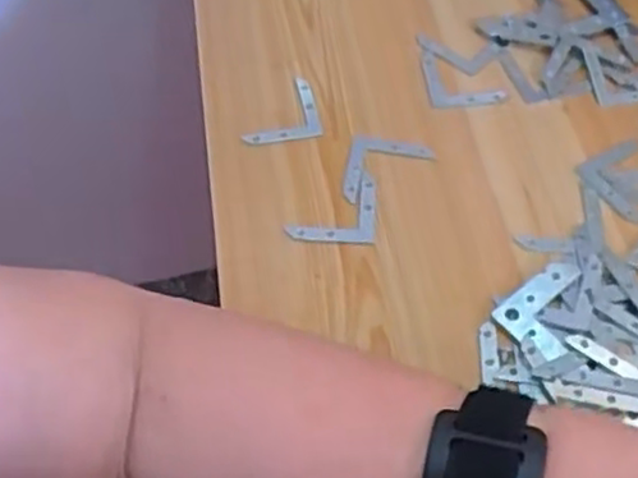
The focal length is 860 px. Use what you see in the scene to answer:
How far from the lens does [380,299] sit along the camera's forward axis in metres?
0.404

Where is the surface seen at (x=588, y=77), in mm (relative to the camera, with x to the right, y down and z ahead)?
(153, -92, 483)

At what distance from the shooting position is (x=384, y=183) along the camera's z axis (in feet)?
1.432

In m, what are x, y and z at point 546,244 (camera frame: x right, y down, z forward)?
(0.109, 0.003, 0.412)

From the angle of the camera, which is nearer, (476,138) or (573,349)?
(573,349)

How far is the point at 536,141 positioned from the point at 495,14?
10.8 cm

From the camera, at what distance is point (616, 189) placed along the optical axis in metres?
0.431

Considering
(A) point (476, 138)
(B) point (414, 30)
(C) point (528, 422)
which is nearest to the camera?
(C) point (528, 422)

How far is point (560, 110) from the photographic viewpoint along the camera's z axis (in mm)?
469

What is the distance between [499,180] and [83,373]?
0.786ft

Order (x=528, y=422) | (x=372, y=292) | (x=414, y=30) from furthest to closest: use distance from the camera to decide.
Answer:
(x=414, y=30) > (x=372, y=292) > (x=528, y=422)

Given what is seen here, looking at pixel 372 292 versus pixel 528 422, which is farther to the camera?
pixel 372 292

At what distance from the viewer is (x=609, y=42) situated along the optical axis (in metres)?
0.498

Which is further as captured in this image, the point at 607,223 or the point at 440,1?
the point at 440,1

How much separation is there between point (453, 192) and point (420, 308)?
67mm

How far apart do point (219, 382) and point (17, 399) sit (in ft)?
0.211

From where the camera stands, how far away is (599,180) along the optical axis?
435 millimetres

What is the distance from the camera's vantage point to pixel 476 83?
48.3cm

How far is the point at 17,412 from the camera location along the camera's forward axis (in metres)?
0.262

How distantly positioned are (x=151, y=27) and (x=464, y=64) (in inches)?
6.92

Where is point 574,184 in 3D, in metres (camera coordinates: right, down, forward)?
(0.130, -0.028, 0.434)

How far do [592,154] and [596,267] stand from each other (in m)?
0.078

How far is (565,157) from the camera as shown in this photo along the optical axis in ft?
1.457
